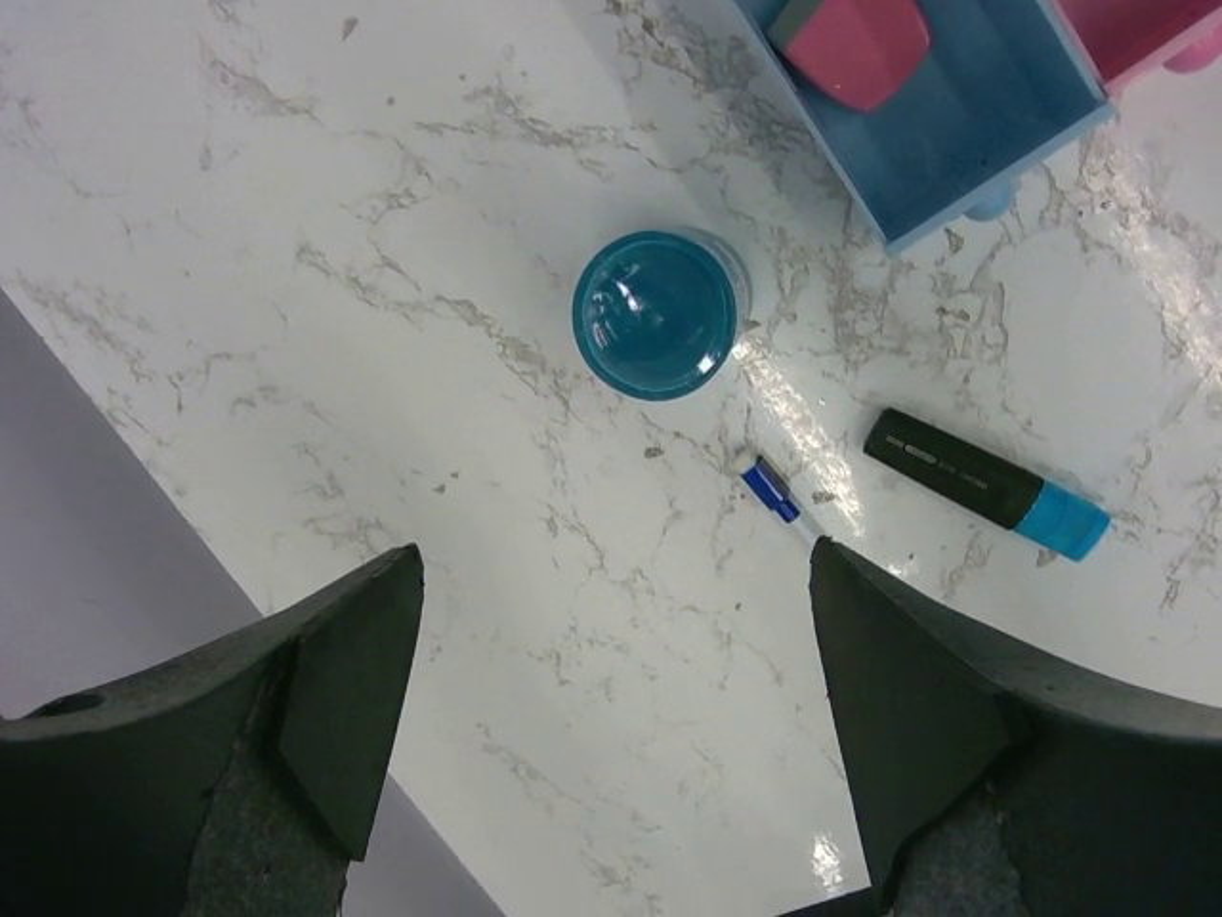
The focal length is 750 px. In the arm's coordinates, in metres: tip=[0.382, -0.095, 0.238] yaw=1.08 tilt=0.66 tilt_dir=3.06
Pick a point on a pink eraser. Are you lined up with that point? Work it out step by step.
Pink eraser: pixel (854, 48)
Where the gripper would land if lowered straight down: (758, 375)
Offset right in the image ≈ 0.034 m
Offset up in the image ≈ 0.129 m
Image right, in the arm's axes = (cos(yaw), sin(yaw)) = (cos(1.08), sin(1.08)) = (0.471, 0.882)
Image up, in the arm's axes = (-sin(yaw), cos(yaw)) = (-0.882, 0.471)
Move = offset right × image right + offset up × image up = 0.034 × (0.471, 0.882) + 0.129 × (-0.882, 0.471) = (-0.098, 0.091) m
New position = tip + move = (0.382, -0.095) + (-0.098, 0.091) = (0.284, -0.004) m
Distance to move = √((-0.098)² + 0.091²) = 0.134 m
Lined up (within 0.02 m)? 0.134 ≥ 0.02, so no
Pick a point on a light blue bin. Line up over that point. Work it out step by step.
Light blue bin: pixel (1003, 90)
Where the gripper would land if lowered straight down: (758, 375)
Offset right in the image ≈ 0.091 m
Offset up in the image ≈ 0.117 m
Image right, in the arm's axes = (cos(yaw), sin(yaw)) = (cos(1.08), sin(1.08)) = (0.471, 0.882)
Image up, in the arm's axes = (-sin(yaw), cos(yaw)) = (-0.882, 0.471)
Move = offset right × image right + offset up × image up = 0.091 × (0.471, 0.882) + 0.117 × (-0.882, 0.471) = (-0.060, 0.135) m
New position = tip + move = (0.382, -0.095) + (-0.060, 0.135) = (0.322, 0.040) m
Distance to move = √((-0.060)² + 0.135²) = 0.148 m
Lined up to begin with (within 0.02 m)? 0.148 ≥ 0.02, so no
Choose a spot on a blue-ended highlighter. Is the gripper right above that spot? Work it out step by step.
Blue-ended highlighter: pixel (957, 469)
Where the gripper would land if lowered straight down: (758, 375)
Offset right in the image ≈ 0.090 m
Offset up in the image ≈ -0.036 m
Image right, in the arm's axes = (cos(yaw), sin(yaw)) = (cos(1.08), sin(1.08)) = (0.471, 0.882)
Image up, in the arm's axes = (-sin(yaw), cos(yaw)) = (-0.882, 0.471)
Move = offset right × image right + offset up × image up = 0.090 × (0.471, 0.882) + (-0.036) × (-0.882, 0.471) = (0.074, 0.062) m
New position = tip + move = (0.382, -0.095) + (0.074, 0.062) = (0.456, -0.033) m
Distance to move = √(0.074² + 0.062²) = 0.097 m
Lined up (within 0.02 m)? 0.097 ≥ 0.02, so no
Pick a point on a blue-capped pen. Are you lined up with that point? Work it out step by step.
Blue-capped pen: pixel (749, 467)
Where the gripper would land if lowered straight down: (758, 375)
Offset right in the image ≈ -0.003 m
Offset up in the image ≈ -0.046 m
Image right, in the arm's axes = (cos(yaw), sin(yaw)) = (cos(1.08), sin(1.08)) = (0.471, 0.882)
Image up, in the arm's axes = (-sin(yaw), cos(yaw)) = (-0.882, 0.471)
Move = offset right × image right + offset up × image up = -0.003 × (0.471, 0.882) + (-0.046) × (-0.882, 0.471) = (0.039, -0.024) m
New position = tip + move = (0.382, -0.095) + (0.039, -0.024) = (0.421, -0.119) m
Distance to move = √(0.039² + (-0.024)²) = 0.046 m
Lined up (within 0.02 m)? 0.046 ≥ 0.02, so no
